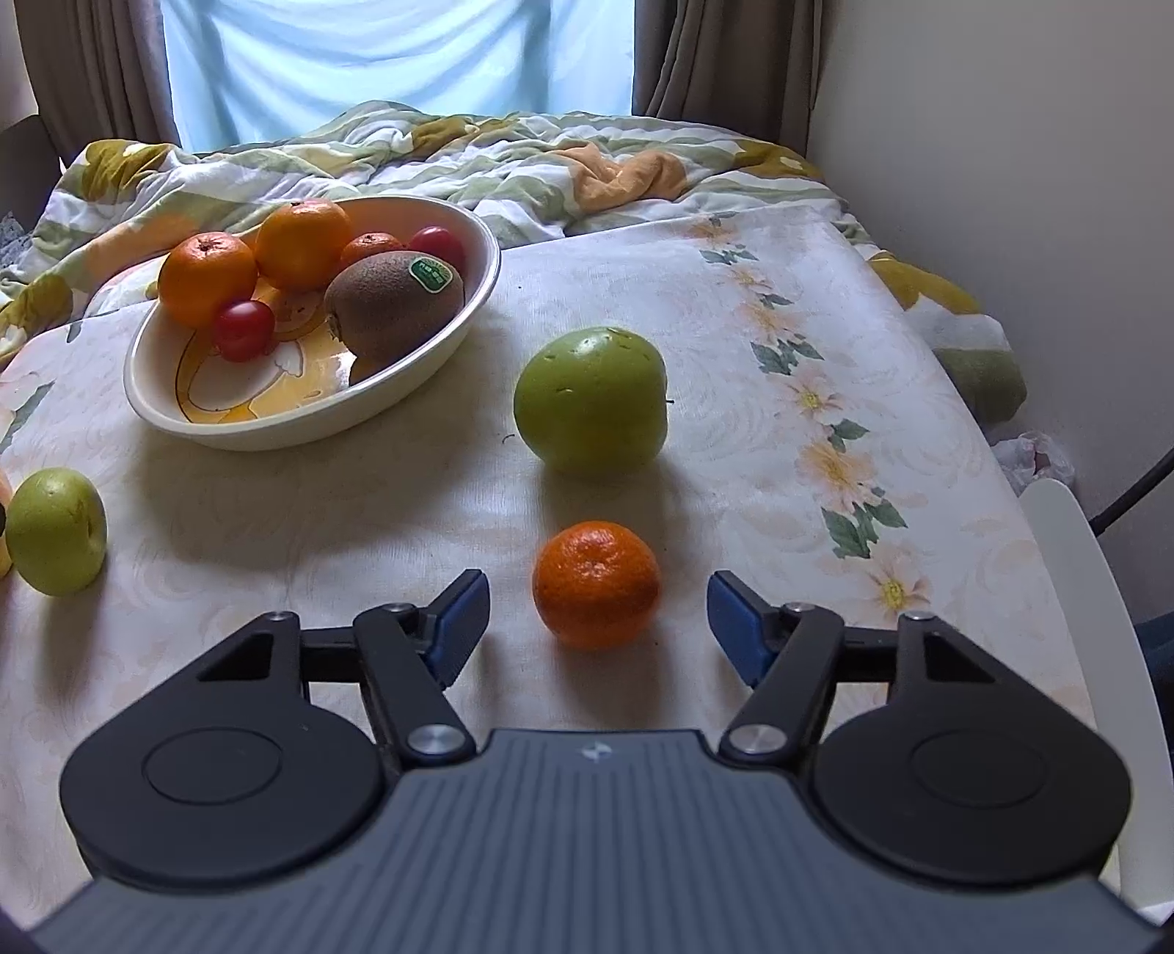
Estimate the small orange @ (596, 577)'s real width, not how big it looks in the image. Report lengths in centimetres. ~3.5 centimeters
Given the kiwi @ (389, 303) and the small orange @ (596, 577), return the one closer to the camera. The small orange
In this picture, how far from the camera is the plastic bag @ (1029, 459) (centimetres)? ~55.0 centimeters
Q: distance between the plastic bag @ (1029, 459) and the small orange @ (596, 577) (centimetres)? ~70.2 centimeters
